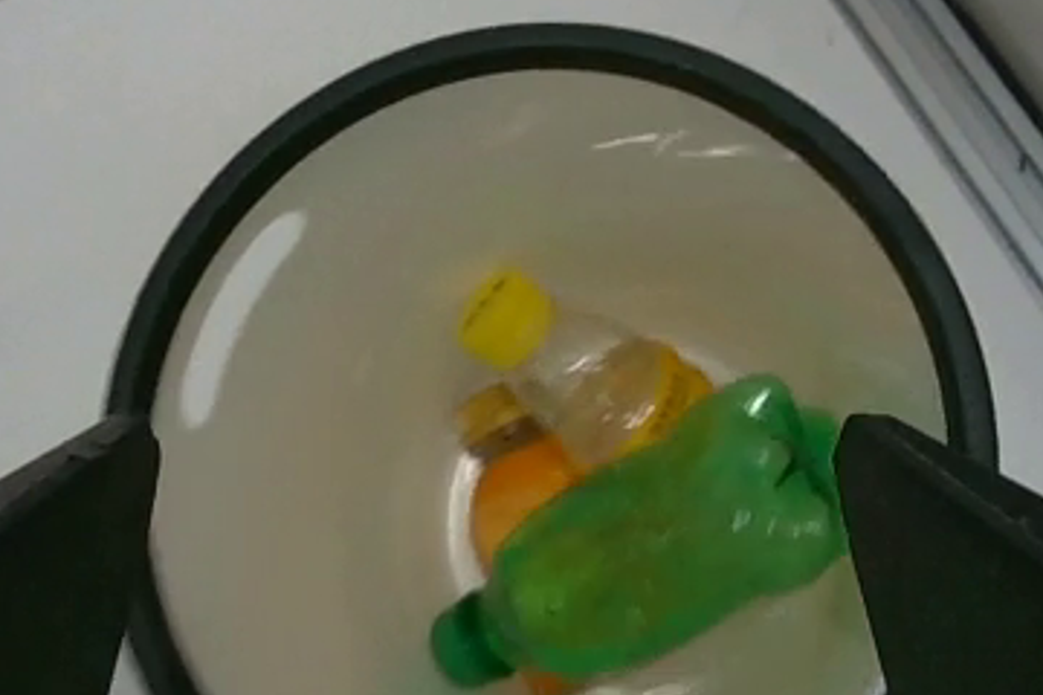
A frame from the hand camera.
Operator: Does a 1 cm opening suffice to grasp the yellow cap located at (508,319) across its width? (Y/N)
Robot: N.
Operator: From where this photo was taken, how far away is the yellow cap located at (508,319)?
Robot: Looks like 34.5 cm.
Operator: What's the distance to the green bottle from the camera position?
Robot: The camera is 30.9 cm from the green bottle.
